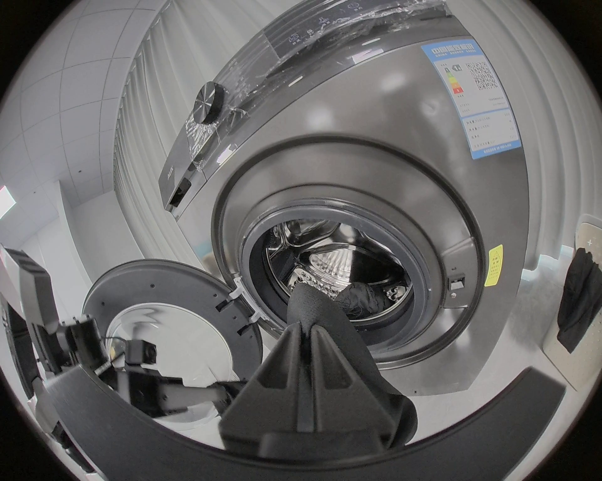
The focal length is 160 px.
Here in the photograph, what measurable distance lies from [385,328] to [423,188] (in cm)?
27.3

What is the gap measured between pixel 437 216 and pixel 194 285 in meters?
0.40

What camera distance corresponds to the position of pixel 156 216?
1337 mm

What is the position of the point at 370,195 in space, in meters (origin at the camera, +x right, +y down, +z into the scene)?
(0.071, -0.046, 0.157)

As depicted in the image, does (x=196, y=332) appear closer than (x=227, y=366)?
Yes

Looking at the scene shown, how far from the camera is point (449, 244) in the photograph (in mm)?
137

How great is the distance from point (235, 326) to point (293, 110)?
0.40 meters

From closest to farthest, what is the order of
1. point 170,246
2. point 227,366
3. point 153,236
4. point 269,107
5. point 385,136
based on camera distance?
point 385,136, point 269,107, point 227,366, point 170,246, point 153,236

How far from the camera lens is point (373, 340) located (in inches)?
10.68

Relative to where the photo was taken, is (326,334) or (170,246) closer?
(326,334)

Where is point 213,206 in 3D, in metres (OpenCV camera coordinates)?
(-0.151, -0.057, 0.254)

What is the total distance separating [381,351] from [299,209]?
30.2 centimetres

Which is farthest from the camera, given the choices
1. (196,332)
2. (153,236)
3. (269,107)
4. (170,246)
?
(153,236)

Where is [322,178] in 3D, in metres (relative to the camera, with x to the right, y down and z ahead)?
(0.023, -0.067, 0.169)

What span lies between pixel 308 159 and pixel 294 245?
1.527ft

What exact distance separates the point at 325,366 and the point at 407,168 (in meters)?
0.16

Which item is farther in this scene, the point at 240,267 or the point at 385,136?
the point at 240,267

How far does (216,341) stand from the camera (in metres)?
0.29

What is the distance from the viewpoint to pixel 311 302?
0.10 m

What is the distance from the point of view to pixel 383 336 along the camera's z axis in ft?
0.85

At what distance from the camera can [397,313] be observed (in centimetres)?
27.2

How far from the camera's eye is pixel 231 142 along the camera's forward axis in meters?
0.18

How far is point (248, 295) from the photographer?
35.1cm
